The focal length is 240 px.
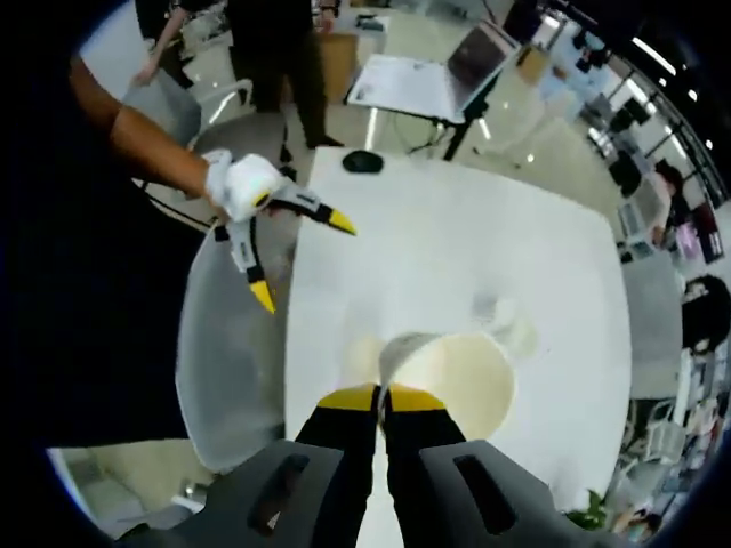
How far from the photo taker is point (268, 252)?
0.44 meters

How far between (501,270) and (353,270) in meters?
0.34

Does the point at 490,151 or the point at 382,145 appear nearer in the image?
the point at 382,145

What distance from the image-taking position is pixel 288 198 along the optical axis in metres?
0.29

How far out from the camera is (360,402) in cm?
9.4

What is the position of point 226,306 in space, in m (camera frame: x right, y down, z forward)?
(-0.254, 0.049, 0.351)

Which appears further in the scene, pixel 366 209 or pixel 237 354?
pixel 366 209

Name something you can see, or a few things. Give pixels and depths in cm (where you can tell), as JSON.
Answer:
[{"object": "grey chair", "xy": [229, 343], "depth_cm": 35.4}, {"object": "laptop", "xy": [428, 80], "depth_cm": 49.5}, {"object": "table", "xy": [457, 251], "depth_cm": 51.1}, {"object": "held cup", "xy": [451, 377]}]

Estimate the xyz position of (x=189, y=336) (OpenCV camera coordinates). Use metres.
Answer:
(-0.277, 0.087, 0.270)

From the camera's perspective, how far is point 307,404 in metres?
0.38

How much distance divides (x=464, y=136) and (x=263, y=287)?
710 millimetres

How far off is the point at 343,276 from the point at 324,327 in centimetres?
10.2

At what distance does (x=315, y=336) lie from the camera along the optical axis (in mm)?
421

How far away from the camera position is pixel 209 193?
0.20 m

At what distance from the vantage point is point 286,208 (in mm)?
312

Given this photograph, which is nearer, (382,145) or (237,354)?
(237,354)

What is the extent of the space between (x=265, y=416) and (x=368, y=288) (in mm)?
330

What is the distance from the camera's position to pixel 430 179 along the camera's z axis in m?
0.56
